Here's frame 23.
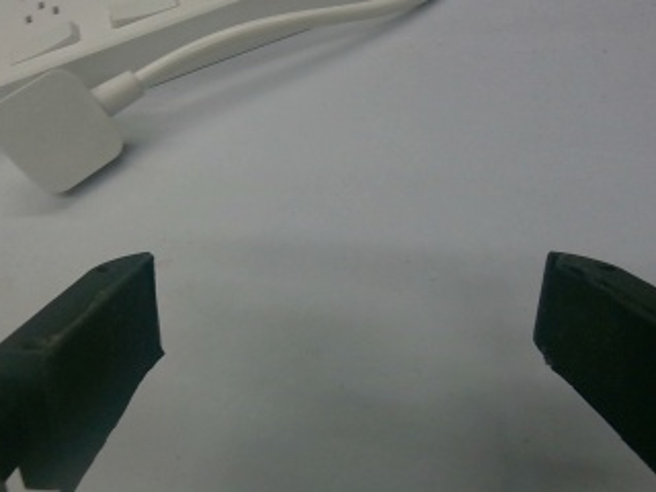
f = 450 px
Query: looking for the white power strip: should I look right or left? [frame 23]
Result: Left.
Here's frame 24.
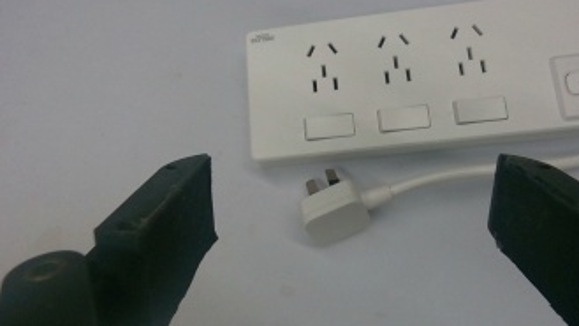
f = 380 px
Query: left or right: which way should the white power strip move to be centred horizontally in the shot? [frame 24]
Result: Left.
